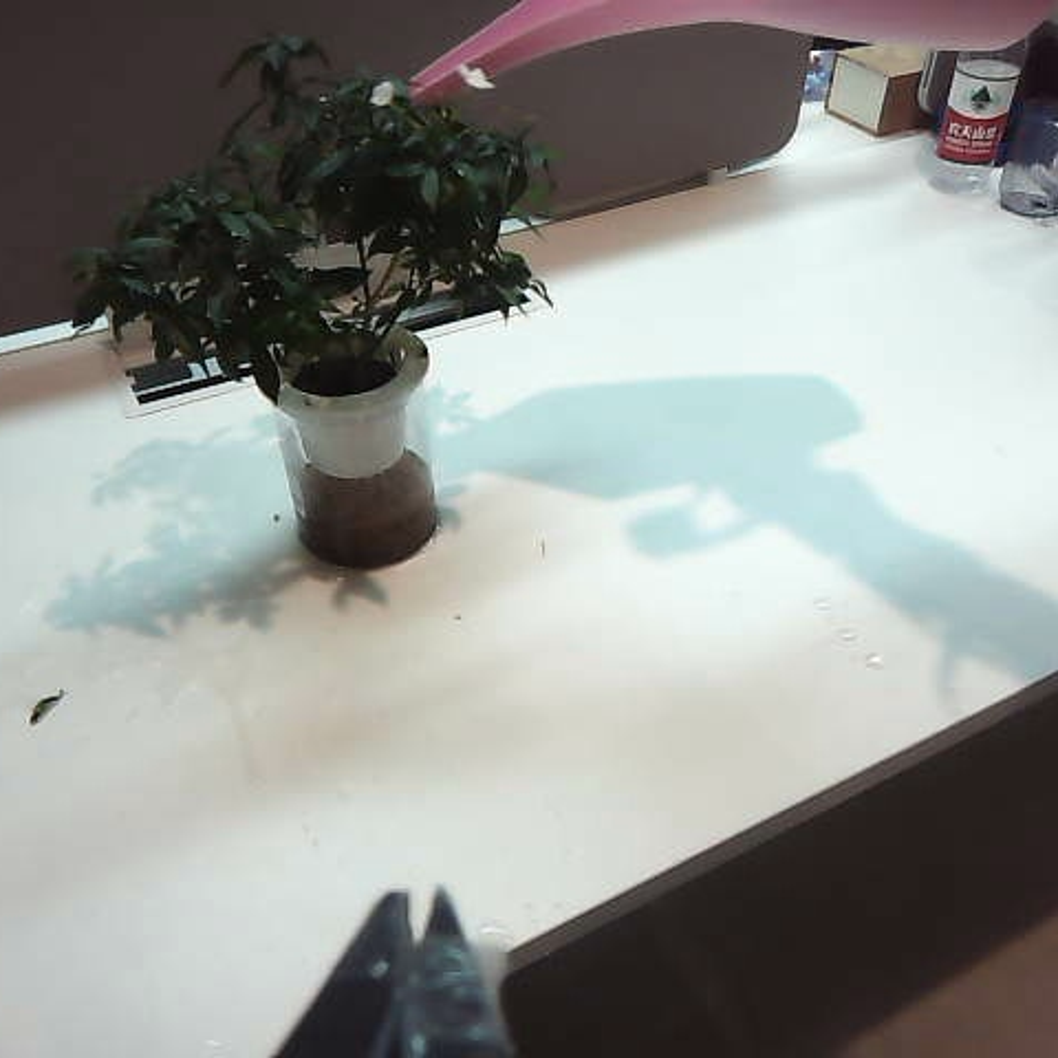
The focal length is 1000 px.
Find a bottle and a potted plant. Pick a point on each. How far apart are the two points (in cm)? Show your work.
Bottle: at (988, 76), depth ≈ 106.1 cm
Potted plant: at (347, 203), depth ≈ 51.0 cm
Offset in the image plane ≈ 66.4 cm
Depth offset = 106.1 - 51.0 = 55.1 cm
Straight-line distance = √(offset in the image plane² + depth offset²) = √(66.4² + 55.1²) = 86.3 cm
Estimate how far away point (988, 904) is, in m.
1.213
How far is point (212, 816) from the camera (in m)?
0.553
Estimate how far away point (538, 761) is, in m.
0.578
